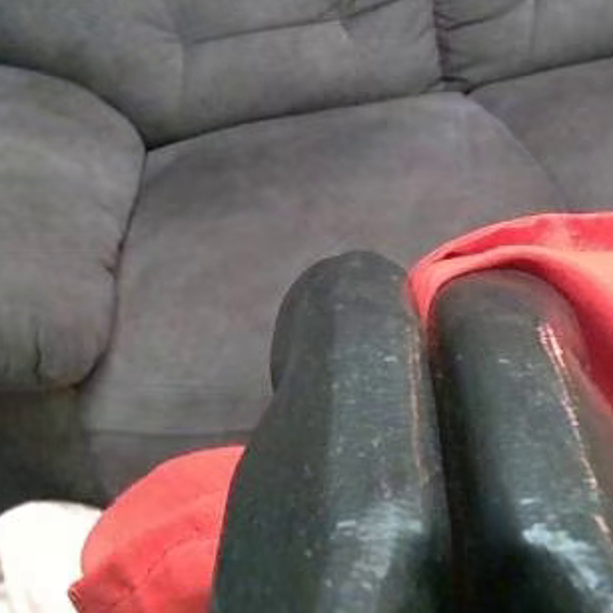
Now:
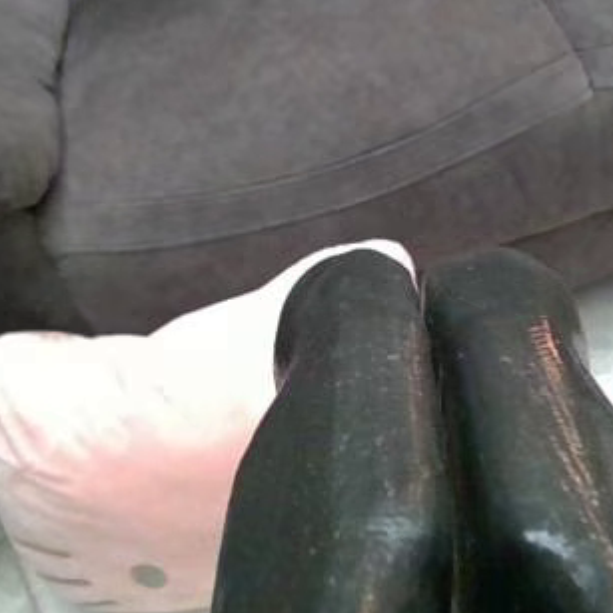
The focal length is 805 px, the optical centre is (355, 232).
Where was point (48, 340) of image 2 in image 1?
[68, 511]
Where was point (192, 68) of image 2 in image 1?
[243, 263]
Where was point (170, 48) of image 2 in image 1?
[225, 241]
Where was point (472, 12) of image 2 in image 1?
hidden
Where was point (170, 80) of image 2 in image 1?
[221, 273]
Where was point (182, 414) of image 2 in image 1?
hidden
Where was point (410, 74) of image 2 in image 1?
hidden
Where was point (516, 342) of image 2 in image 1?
on the gripper
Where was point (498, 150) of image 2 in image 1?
hidden
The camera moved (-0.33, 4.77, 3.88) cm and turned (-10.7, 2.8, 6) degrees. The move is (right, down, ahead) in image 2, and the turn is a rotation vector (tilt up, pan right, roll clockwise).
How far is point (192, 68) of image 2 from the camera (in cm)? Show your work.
Match in image 1: (243, 263)
Lens distortion: small
Corrected for the turn = (243, 263) rotated by (10.7, -2.8, -6) degrees = (197, 126)
Parallax in y = 126 - 68 = 58 px
Pixels from centre = 126 - 232 = -106 px
Depth = (focal length × move down - pixels from centre × move ahead) / parallax = (805 × 4.77 - (-106) × 3.88) / 58 = (3839.85 - (-411.28)) / 58 = 4251.13 / 58 = 73.3 cm
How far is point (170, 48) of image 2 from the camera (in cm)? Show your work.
Match in image 1: (225, 241)
Lens distortion: small
Corrected for the turn = (225, 241) rotated by (10.7, -2.8, -6) degrees = (176, 105)
Parallax in y = 105 - 48 = 57 px
Pixels from centre = 105 - 232 = -127 px
Depth = (focal length × move down - pixels from centre × move ahead) / parallax = (805 × 4.77 - (-127) × 3.88) / 57 = (3839.85 - (-492.76)) / 57 = 4332.61 / 57 = 76.0 cm
